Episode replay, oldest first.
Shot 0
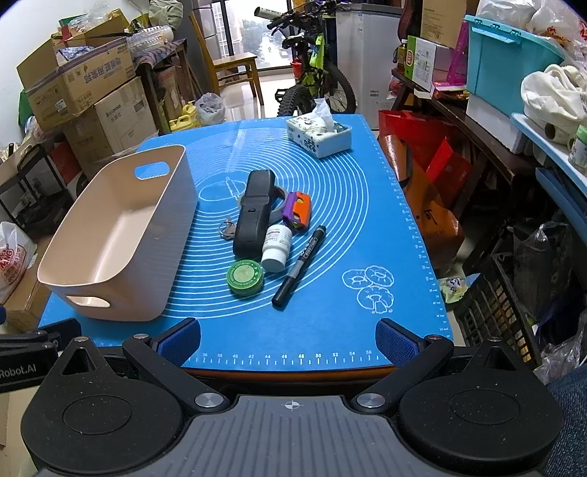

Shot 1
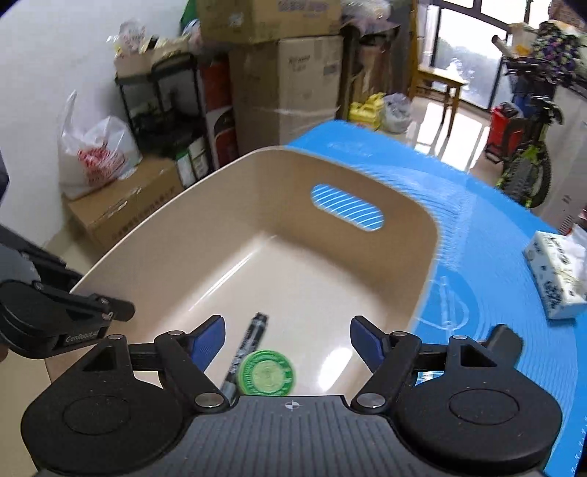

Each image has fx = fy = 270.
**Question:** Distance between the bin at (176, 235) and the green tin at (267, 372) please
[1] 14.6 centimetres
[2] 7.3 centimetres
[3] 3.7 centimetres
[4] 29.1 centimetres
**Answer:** 1

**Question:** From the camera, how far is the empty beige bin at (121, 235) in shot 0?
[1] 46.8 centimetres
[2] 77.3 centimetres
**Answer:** 1

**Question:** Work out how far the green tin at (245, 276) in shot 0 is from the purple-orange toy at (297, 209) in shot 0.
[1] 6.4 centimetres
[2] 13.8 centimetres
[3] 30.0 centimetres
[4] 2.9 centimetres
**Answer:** 2

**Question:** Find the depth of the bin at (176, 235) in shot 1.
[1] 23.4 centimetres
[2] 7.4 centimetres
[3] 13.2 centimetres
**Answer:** 1

